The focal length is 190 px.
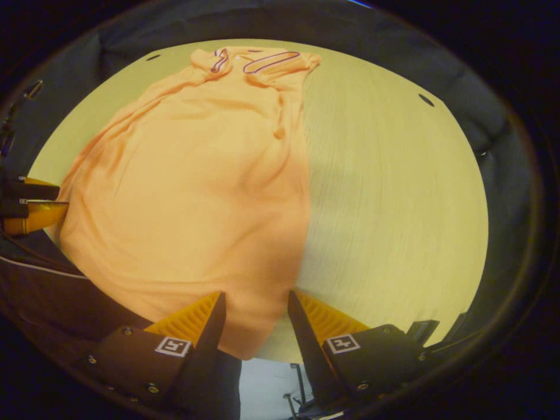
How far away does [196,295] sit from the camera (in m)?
0.13

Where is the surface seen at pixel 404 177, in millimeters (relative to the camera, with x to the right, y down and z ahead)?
(154, -46, 188)

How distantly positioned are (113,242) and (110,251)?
0.040 feet

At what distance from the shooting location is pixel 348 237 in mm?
160

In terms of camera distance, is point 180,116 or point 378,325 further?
point 180,116

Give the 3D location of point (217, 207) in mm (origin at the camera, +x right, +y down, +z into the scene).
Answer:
(-53, -2, 154)

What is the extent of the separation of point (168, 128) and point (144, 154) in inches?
1.90

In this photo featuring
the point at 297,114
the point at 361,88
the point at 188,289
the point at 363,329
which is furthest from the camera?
the point at 361,88

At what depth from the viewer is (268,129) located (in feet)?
0.61

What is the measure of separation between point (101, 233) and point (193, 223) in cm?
11.6

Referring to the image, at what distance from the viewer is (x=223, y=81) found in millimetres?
220

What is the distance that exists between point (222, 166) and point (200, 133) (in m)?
0.06

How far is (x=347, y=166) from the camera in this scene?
0.602ft

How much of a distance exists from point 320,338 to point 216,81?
14.24 inches

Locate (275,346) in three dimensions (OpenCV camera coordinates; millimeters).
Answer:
(2, 139, 125)

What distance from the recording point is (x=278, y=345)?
126 mm

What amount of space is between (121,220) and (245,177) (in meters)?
0.14

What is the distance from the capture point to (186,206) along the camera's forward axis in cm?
15.1

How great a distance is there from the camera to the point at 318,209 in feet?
0.54

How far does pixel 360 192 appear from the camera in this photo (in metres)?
0.17

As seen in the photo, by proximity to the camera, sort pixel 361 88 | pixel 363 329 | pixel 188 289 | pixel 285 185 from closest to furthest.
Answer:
1. pixel 363 329
2. pixel 188 289
3. pixel 285 185
4. pixel 361 88

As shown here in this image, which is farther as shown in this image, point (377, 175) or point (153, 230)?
point (377, 175)
